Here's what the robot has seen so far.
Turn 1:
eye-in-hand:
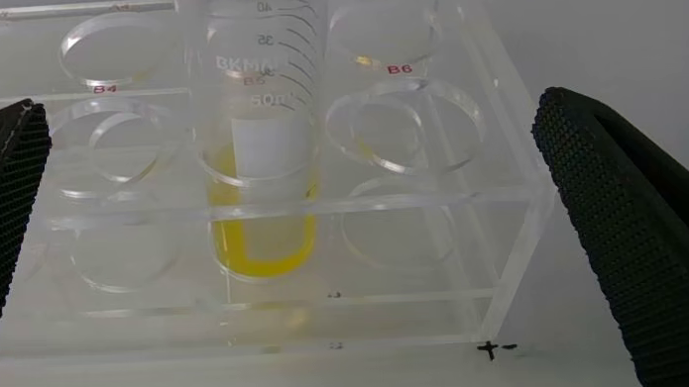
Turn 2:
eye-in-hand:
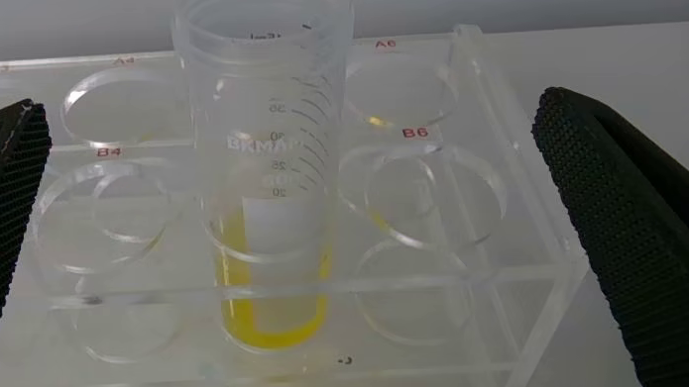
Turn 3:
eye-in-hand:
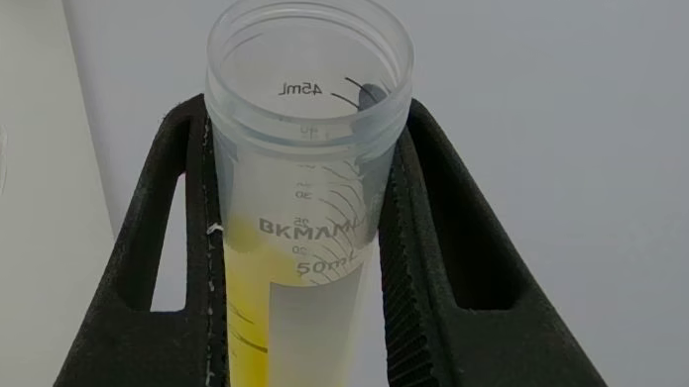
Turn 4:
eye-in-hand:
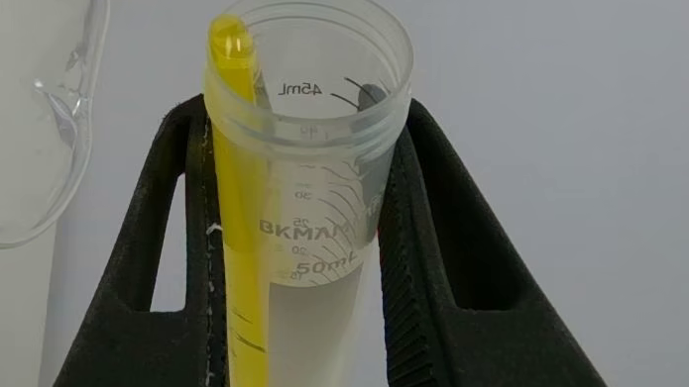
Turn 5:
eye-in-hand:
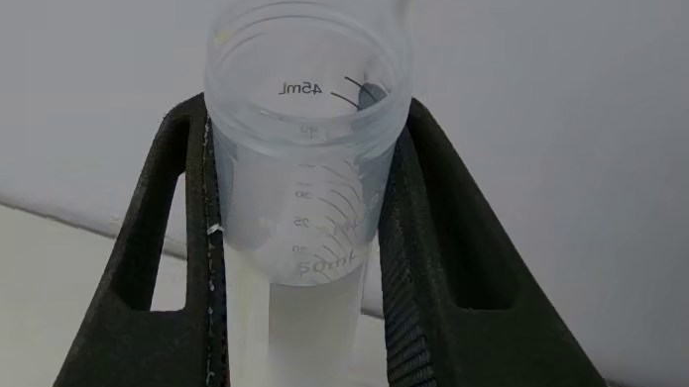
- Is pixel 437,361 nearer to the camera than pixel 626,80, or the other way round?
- pixel 437,361
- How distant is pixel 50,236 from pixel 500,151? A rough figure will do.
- about 341 millimeters
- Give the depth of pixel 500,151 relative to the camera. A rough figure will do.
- about 393 millimeters
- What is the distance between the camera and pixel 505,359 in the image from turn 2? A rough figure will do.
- about 196 millimeters
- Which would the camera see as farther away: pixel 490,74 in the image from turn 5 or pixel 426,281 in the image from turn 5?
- pixel 490,74 in the image from turn 5
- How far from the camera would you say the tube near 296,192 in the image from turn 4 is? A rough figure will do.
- about 108 millimeters
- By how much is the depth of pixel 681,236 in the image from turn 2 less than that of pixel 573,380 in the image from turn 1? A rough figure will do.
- 99 millimeters
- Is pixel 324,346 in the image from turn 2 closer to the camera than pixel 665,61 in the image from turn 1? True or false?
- true
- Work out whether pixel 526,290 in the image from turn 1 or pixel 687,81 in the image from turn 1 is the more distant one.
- pixel 687,81 in the image from turn 1
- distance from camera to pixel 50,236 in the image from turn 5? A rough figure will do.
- about 488 millimeters
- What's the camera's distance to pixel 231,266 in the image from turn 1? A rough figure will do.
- about 163 millimeters
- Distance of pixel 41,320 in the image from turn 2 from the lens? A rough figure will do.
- about 184 millimeters
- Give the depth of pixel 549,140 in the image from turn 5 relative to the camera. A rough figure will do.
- about 382 millimeters
